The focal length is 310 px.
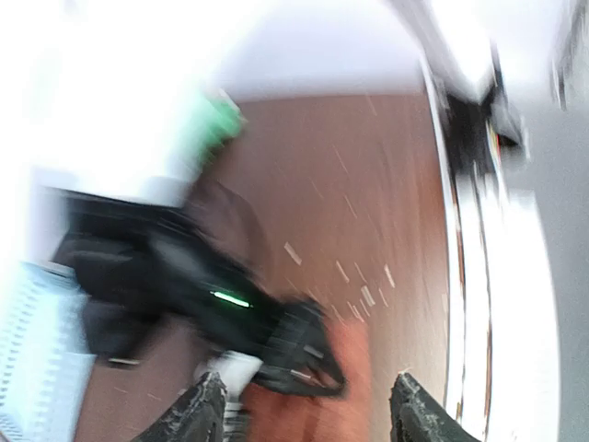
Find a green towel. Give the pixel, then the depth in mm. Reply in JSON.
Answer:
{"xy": [215, 124], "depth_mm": 501}

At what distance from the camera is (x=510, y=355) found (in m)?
0.247

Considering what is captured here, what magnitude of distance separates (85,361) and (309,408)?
1.048 feet

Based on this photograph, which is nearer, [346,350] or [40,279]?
[346,350]

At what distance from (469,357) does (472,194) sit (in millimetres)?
204

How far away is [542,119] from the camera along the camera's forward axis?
39.5cm

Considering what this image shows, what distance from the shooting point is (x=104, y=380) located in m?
0.325

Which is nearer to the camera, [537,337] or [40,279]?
[537,337]

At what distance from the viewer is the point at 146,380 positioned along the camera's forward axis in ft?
1.040

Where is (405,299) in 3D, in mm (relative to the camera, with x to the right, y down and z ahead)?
(109, 74, 310)

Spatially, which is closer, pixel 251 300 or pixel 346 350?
pixel 251 300

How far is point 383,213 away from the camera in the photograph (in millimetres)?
373

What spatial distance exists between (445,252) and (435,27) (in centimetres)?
23.6

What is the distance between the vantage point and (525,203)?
1.076 feet

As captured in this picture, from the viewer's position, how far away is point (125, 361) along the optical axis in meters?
0.191

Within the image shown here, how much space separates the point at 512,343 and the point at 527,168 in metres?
0.252

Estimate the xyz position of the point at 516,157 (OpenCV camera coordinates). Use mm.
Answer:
(311, -104, 367)

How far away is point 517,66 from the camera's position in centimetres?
43.3
